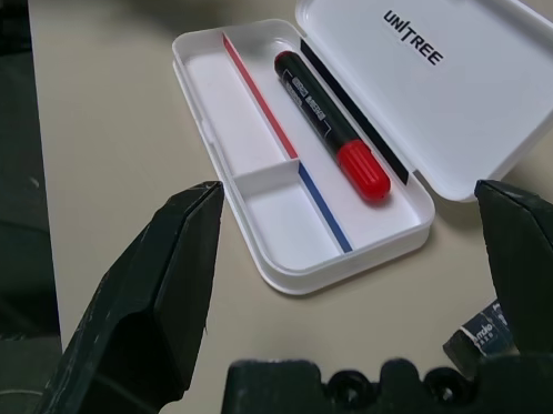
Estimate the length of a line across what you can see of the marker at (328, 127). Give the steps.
True span ≈ 1.7 cm
Endpoints: (318, 135), (343, 118)
Span in the image = √((343 - 318)² + (135 - 118)²) = 30 px
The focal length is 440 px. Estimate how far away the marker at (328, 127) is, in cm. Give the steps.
Depth = focal length × true span / span in the image = 440 × 1.7 / 30 = 24.9 cm
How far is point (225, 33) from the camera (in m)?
0.303
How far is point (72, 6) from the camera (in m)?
0.336
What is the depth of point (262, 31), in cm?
31.7
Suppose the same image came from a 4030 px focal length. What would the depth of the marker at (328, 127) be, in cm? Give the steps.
Depth = focal length × true span / span in the image = 4030 × 1.7 / 30 = 228.4 cm
